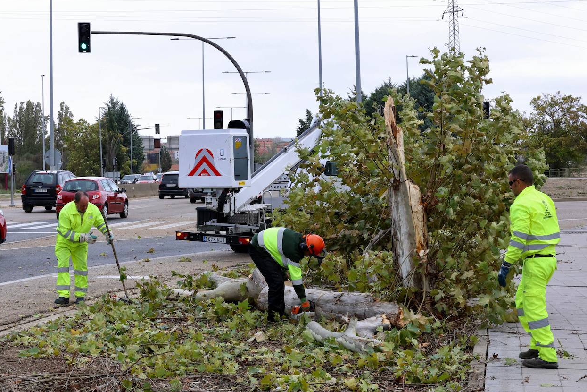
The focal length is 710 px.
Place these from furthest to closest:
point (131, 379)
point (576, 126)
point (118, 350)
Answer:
point (576, 126) → point (118, 350) → point (131, 379)

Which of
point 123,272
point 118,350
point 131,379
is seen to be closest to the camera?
point 131,379

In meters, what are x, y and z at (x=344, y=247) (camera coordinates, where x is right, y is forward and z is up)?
(0.74, 10.21, -0.75)

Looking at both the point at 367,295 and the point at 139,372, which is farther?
the point at 367,295

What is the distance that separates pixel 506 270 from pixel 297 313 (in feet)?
8.30

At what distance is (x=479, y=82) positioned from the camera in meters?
8.27

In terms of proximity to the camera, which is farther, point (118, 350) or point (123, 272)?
point (123, 272)

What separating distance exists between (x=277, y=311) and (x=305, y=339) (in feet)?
3.48

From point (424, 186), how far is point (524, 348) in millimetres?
2490

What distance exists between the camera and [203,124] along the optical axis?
193ft

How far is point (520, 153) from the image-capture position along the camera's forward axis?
31.8 ft

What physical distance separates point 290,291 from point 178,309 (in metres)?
1.60

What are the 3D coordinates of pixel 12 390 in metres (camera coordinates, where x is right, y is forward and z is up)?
(-2.05, 5.12, -1.42)

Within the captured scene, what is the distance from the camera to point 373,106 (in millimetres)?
10946

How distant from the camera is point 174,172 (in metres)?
45.2

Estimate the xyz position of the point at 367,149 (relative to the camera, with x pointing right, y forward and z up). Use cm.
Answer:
(91, 874, 57)

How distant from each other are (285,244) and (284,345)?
1.28m

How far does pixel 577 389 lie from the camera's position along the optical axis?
559 cm

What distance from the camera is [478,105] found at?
8067 millimetres

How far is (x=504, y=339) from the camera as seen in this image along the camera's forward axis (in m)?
7.26

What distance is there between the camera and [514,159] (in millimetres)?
8959

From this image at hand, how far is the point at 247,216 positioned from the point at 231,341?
7068 mm

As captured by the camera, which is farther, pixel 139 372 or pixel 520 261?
pixel 520 261
